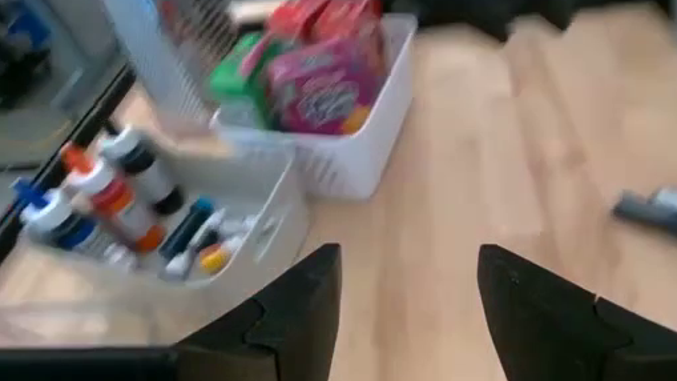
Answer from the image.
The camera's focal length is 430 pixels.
Operator: Horizontally in the frame, is the orange-capped bottle to the right or left of the hand?
Robot: left
Operator: The orange-capped bottle: which way does the white basket at (341,160) have to move to get there, right or left?
Robot: left
Operator: Moving the gripper 0.1 meters ahead, are its fingertips left short of the orange-capped bottle?
Robot: yes
